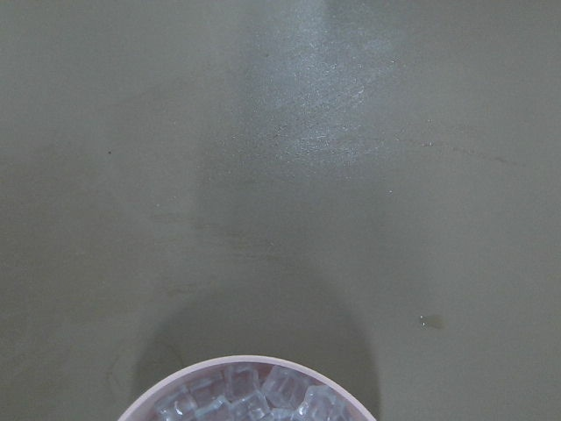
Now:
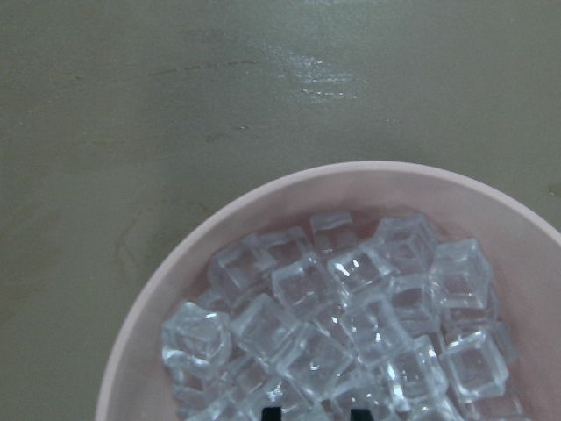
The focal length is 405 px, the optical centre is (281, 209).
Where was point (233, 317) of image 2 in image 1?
out of view
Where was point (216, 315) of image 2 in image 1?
out of view
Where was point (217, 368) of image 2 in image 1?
out of view
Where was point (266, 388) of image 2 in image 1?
out of view
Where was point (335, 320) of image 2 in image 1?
out of view
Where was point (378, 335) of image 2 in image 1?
out of view
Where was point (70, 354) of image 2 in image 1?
out of view
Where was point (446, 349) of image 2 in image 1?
out of view
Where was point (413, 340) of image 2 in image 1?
out of view
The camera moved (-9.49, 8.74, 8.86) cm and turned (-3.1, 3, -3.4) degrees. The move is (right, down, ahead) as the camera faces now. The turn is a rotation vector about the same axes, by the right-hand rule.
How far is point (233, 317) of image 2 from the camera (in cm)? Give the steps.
Match in image 1: out of view, so can't triangulate
Depth ≈ 20.5 cm
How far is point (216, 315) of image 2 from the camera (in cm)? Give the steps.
Match in image 1: out of view, so can't triangulate
Depth ≈ 20.3 cm
